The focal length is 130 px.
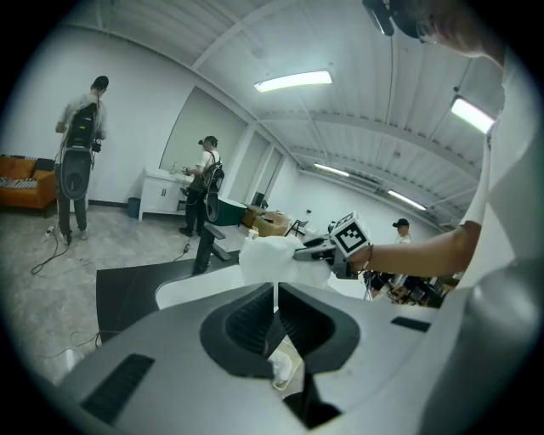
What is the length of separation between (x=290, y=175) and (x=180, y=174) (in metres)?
3.752

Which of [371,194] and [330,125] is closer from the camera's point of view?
[330,125]

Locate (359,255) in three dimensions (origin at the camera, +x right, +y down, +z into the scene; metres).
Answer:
(0.205, 0.088, 0.268)

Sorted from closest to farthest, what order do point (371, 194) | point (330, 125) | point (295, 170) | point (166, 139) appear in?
point (166, 139) < point (330, 125) < point (371, 194) < point (295, 170)

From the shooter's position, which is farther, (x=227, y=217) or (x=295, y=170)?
(x=295, y=170)

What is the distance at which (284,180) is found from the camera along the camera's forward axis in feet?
15.568

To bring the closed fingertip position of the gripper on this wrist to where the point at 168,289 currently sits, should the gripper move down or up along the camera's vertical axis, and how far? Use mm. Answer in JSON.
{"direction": "down", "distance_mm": 195}

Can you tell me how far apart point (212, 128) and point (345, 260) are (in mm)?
3310

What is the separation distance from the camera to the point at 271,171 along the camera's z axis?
4423mm

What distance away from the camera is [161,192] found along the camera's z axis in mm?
1683

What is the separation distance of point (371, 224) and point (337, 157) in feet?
8.332

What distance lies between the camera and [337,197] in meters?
4.376

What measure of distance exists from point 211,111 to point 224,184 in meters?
1.755

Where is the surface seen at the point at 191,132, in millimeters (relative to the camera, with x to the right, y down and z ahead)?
(-1671, -1742, 2065)

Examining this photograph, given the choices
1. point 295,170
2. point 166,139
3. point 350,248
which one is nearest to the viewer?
point 350,248

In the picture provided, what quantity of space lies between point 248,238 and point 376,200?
15.833 ft

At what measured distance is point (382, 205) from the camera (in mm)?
3606

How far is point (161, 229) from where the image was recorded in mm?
1661

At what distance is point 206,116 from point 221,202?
190.7 cm

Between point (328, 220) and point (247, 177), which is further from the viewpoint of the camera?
point (328, 220)

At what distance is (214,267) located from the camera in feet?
1.777

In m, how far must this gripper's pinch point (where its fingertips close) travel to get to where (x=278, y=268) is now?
0.210

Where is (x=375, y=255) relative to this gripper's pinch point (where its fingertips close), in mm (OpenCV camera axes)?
(237, 36, 148)

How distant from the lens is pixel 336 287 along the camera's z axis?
1.136 meters

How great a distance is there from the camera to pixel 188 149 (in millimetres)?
2177

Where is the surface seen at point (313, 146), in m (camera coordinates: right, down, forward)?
(1.162, -2.131, 3.427)

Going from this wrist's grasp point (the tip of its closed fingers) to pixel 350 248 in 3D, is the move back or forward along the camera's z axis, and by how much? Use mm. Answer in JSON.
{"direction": "forward", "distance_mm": 139}
